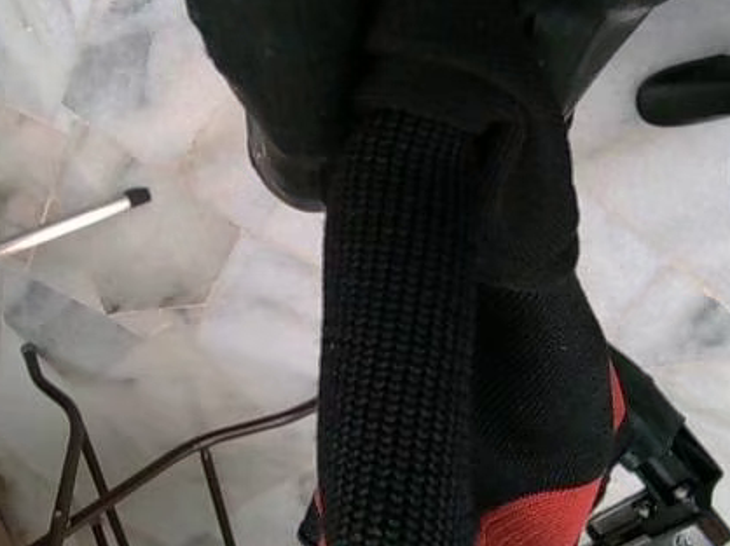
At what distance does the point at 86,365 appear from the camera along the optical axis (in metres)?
1.206

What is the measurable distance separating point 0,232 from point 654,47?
991 millimetres

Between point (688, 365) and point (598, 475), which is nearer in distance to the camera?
point (598, 475)

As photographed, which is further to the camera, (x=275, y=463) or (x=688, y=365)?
(x=275, y=463)

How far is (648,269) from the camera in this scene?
0.839 m

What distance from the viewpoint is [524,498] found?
3.86 inches

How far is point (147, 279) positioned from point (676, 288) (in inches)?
29.32

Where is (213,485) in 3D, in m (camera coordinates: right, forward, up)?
(-0.246, 1.129, -0.345)

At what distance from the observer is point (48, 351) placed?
1216 mm

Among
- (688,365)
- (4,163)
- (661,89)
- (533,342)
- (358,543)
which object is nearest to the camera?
(358,543)

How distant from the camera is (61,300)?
1.144 metres

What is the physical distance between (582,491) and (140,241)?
3.321 feet

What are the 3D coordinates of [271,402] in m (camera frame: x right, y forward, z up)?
(-0.154, 1.141, -0.211)

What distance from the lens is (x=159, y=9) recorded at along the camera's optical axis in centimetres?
87.1

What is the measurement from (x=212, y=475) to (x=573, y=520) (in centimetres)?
108.2

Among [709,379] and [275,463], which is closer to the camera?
[709,379]

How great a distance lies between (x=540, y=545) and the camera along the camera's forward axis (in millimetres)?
100

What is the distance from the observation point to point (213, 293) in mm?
1056

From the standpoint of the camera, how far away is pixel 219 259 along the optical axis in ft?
3.354

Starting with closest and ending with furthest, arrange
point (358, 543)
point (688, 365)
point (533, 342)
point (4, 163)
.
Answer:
1. point (358, 543)
2. point (533, 342)
3. point (688, 365)
4. point (4, 163)

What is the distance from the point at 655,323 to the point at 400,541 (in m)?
0.883

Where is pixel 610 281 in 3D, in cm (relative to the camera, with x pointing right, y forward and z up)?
(29.6, 85.7, -1.1)

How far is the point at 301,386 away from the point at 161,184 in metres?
0.382
